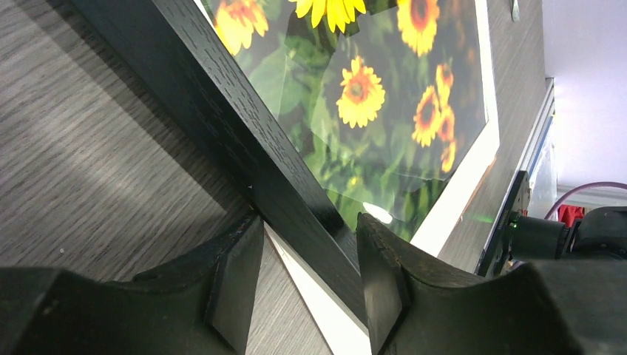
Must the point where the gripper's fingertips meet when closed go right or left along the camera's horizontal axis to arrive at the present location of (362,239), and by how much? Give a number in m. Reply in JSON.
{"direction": "right", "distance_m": 0.022}

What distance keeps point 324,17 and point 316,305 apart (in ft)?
0.522

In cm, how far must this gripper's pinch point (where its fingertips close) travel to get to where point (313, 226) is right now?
0.6

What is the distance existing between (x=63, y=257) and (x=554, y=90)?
718 mm

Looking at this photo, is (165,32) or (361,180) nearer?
(165,32)

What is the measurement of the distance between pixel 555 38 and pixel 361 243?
58.2cm

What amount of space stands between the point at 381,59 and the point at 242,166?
0.125m

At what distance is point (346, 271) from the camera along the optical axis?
0.166 m

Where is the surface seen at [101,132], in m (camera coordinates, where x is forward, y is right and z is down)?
(0.103, -0.069, -0.016)

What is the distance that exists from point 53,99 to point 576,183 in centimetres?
86.9

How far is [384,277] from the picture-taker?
0.089 meters

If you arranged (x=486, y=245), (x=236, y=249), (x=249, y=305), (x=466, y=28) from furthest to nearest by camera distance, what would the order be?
1. (x=486, y=245)
2. (x=466, y=28)
3. (x=249, y=305)
4. (x=236, y=249)

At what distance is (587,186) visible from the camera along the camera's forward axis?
64.1 cm

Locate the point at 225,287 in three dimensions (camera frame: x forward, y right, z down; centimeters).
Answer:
(8.6, -2.4, 2.9)

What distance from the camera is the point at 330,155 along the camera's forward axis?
179 mm

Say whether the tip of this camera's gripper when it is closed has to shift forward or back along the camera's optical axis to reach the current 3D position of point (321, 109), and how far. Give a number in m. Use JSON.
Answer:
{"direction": "forward", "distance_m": 0.020}

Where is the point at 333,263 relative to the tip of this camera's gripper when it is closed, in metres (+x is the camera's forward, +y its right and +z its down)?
(0.012, 0.013, 0.025)

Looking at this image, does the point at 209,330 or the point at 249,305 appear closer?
the point at 209,330

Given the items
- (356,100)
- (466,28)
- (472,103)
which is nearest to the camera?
(356,100)

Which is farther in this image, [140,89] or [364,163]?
[364,163]

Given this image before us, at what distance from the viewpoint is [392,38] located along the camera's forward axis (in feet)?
0.678

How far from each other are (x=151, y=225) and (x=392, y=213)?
164mm

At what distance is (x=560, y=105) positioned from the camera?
58.2 centimetres

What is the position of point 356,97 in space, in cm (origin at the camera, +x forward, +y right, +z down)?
(18.8, 2.5, -4.8)

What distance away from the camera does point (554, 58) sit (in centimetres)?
52.7

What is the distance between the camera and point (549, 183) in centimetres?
62.4

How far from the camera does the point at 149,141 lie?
0.114 metres
